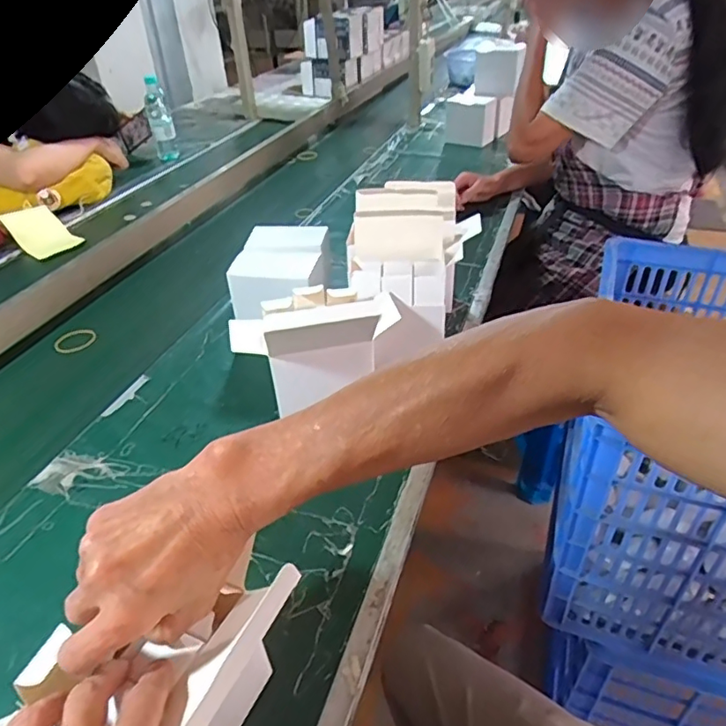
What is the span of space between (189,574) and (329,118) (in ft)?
5.877

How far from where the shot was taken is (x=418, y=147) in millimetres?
1566

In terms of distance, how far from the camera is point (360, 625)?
1.560ft

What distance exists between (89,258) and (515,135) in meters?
0.820

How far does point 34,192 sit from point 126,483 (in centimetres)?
99.9

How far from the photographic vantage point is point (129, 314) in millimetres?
908

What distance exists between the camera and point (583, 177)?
43.02 inches

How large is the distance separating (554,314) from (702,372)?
79 millimetres

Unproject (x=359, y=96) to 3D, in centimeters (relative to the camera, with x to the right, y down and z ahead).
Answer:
(-1.2, -107.2, 223.0)

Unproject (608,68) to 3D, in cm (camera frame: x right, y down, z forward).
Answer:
(41.2, -49.5, 93.0)

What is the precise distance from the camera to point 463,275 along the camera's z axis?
96.8cm

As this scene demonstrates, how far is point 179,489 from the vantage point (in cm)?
33.1

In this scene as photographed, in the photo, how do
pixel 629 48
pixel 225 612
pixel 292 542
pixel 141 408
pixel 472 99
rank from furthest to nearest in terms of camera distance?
pixel 472 99, pixel 629 48, pixel 141 408, pixel 292 542, pixel 225 612

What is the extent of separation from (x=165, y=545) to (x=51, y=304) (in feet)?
2.409

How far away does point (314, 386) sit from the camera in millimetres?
634

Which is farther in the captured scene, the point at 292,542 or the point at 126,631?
the point at 292,542

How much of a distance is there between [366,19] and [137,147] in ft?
3.313

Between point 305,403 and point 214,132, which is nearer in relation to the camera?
point 305,403

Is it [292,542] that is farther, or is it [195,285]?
[195,285]

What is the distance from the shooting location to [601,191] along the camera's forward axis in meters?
1.089

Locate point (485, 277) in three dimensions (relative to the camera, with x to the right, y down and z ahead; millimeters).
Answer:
(211, -147, 950)

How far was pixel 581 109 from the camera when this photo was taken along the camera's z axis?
98.2 centimetres

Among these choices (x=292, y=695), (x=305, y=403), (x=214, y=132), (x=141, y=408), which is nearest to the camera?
(x=292, y=695)
